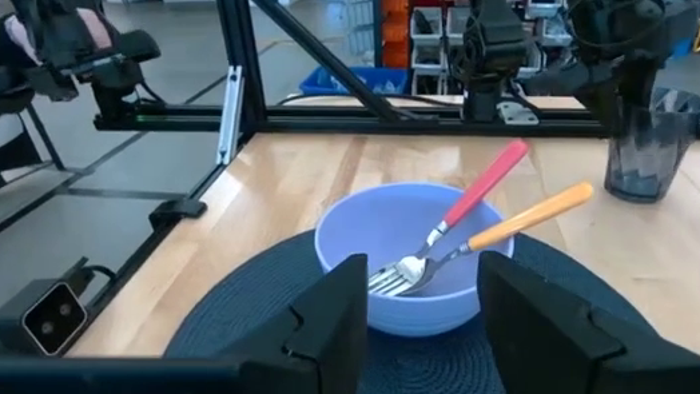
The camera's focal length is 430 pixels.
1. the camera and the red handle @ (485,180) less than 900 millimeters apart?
yes
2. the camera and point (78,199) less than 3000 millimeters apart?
yes
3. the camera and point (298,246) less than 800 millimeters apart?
yes
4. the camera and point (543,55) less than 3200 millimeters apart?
yes
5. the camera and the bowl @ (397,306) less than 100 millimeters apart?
no
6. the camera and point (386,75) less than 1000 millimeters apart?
no
